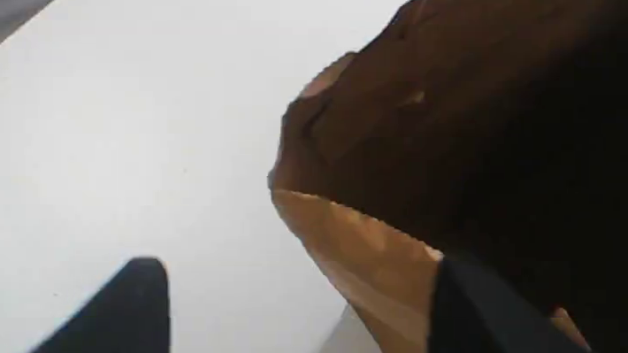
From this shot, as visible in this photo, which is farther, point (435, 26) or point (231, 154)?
point (231, 154)

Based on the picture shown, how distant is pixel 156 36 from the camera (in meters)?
0.551

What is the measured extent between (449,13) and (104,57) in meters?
0.349

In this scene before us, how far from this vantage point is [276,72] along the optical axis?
531mm

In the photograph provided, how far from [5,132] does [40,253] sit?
0.303 feet

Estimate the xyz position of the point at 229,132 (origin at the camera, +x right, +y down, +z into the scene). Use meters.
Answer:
(-0.056, -0.029, 0.524)

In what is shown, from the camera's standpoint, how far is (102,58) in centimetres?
55.2

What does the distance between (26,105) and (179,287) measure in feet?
0.570

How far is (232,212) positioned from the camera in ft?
1.667

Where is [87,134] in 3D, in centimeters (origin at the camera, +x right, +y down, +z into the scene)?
(-15.5, -2.8, 53.7)

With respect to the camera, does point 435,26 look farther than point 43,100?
No

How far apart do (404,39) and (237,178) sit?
0.895 ft

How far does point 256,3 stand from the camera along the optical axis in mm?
548

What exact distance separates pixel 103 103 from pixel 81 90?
0.020 metres

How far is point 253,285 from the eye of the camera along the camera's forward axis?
1.619 feet

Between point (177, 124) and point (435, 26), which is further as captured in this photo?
point (177, 124)

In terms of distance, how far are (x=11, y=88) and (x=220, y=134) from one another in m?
0.159

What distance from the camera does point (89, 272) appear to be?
510 millimetres

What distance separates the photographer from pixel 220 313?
49.1 centimetres

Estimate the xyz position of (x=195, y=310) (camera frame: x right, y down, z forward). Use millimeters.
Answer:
(-73, 82, 494)

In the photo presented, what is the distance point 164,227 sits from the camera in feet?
1.678
